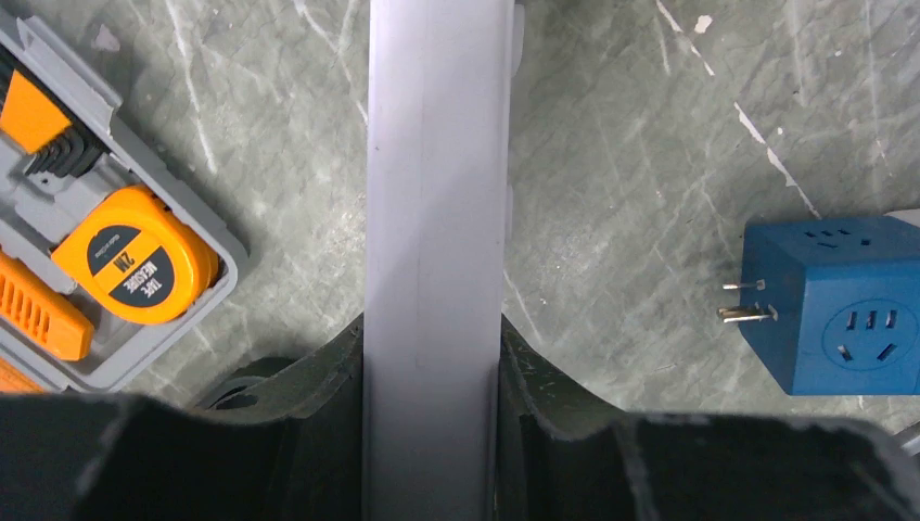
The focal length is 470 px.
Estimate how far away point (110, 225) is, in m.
0.206
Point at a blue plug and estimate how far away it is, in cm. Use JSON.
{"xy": [826, 314], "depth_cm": 17.7}
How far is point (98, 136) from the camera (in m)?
0.205
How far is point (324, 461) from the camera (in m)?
0.078
